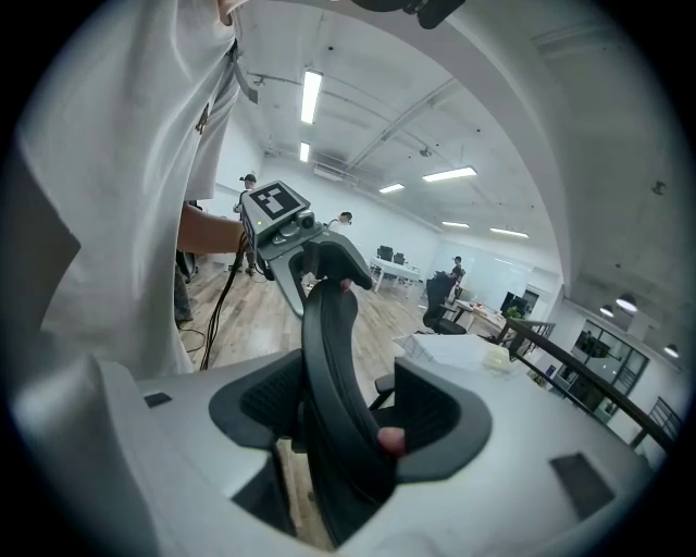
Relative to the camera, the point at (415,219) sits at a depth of 583 centimeters.
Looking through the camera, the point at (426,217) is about 582 centimeters away.
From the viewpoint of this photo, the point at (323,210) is 512 centimeters away.
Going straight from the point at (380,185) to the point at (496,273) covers 487 centimeters.
